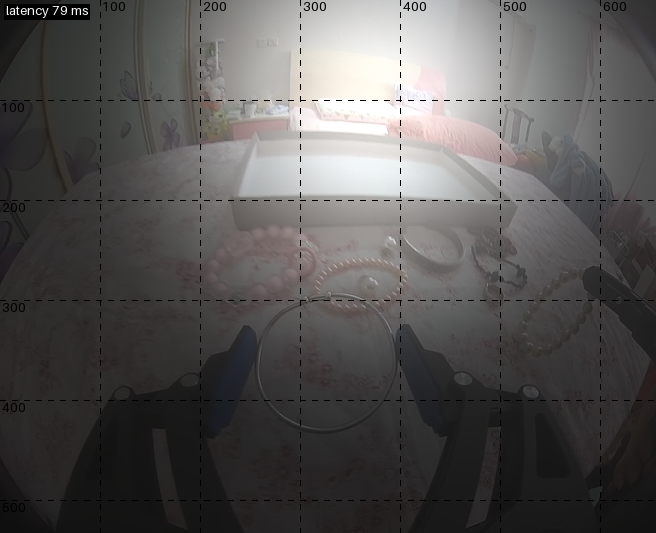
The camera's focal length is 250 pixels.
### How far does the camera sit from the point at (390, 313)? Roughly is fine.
around 169 mm

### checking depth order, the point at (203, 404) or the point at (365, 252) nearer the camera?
the point at (203, 404)

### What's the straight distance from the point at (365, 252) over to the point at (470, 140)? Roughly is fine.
around 1325 mm

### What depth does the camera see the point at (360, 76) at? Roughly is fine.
around 1712 mm

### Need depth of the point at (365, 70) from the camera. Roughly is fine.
around 1681 mm

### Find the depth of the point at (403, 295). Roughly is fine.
around 181 mm

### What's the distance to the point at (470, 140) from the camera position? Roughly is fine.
around 1074 mm

